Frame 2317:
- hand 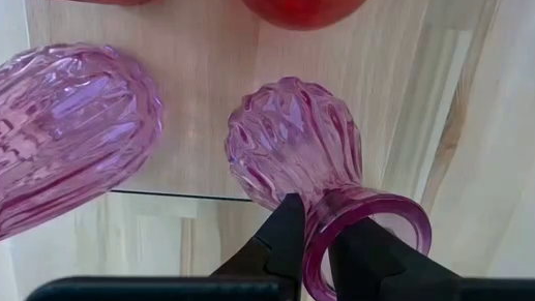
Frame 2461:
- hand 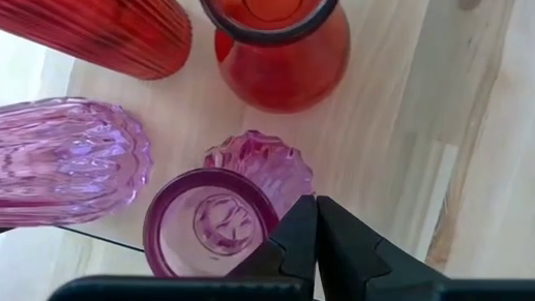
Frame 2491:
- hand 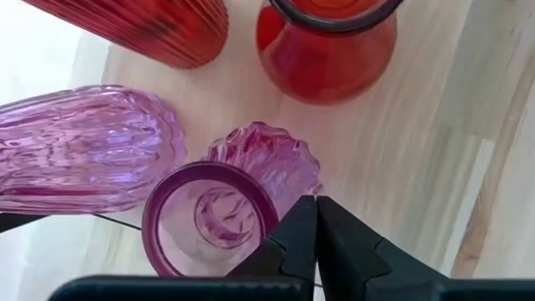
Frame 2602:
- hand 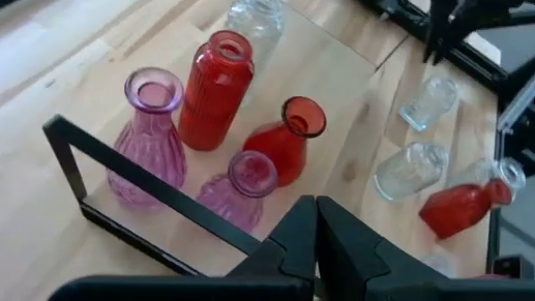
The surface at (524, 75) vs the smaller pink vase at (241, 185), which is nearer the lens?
the smaller pink vase at (241, 185)

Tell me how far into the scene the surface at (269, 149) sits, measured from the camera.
approx. 32.4 centimeters

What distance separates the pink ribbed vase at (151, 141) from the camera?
approx. 24.4 centimeters

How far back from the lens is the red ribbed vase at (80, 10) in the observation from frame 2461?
approx. 11.4 centimeters

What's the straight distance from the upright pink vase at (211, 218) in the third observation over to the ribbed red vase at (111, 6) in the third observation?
approx. 7.9 centimeters

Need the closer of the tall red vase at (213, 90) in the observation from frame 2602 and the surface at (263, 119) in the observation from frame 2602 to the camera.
the tall red vase at (213, 90) in the observation from frame 2602

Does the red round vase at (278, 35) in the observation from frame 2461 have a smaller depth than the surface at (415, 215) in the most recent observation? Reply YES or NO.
YES

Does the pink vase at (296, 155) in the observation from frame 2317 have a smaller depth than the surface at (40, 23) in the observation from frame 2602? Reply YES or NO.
YES

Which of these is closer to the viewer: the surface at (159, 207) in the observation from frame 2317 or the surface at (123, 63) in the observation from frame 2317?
the surface at (123, 63) in the observation from frame 2317

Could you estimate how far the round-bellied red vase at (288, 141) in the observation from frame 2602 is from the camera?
approx. 30.9 centimeters

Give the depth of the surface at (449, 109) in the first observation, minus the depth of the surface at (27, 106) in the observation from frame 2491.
10.7 centimeters

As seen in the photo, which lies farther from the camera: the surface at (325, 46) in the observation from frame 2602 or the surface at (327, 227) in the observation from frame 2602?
the surface at (325, 46) in the observation from frame 2602

